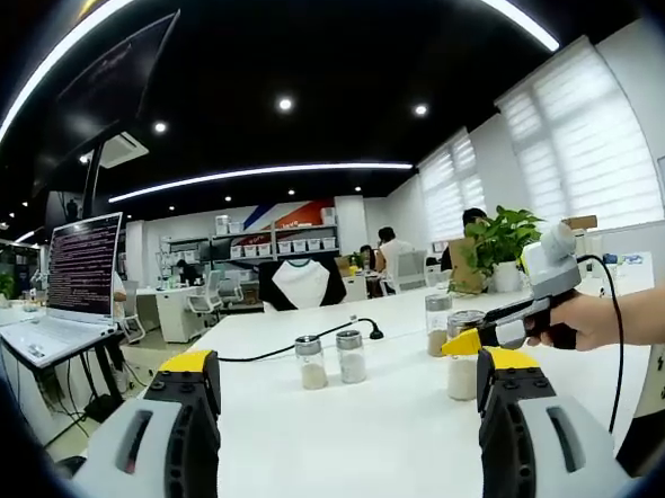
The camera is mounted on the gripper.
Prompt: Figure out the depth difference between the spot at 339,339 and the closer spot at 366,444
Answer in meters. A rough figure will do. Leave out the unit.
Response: 0.17

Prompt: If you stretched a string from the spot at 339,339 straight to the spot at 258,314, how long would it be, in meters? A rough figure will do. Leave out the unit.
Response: 0.79

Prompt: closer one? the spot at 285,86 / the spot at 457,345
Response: spot at 457,345

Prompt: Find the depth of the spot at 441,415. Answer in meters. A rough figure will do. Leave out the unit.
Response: 0.22

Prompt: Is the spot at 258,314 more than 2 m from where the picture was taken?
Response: Nope.

